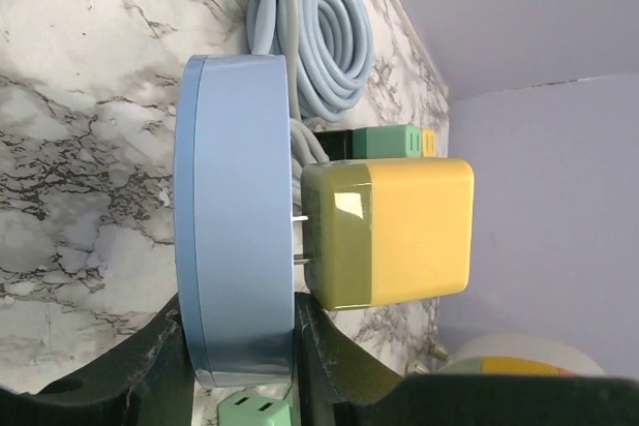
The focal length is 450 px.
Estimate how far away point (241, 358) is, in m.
0.118
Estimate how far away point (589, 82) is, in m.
0.724
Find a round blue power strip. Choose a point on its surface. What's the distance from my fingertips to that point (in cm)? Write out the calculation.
Where the fingertips would meet: pixel (248, 301), depth ≈ 14.9 cm
Round blue power strip: pixel (234, 179), depth ≈ 10.4 cm
Ahead = object depth - fingertip depth = 10.4 - 14.9 = -4.5 cm
Right of the fingertips ≈ -0.1 cm
Down from the fingertips ≈ -3.4 cm
Distance = √(ahead² + right² + down²) = √((-4.5)² + (-0.1)² + (-3.4)²) = 5.6 cm
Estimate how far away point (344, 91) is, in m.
0.313
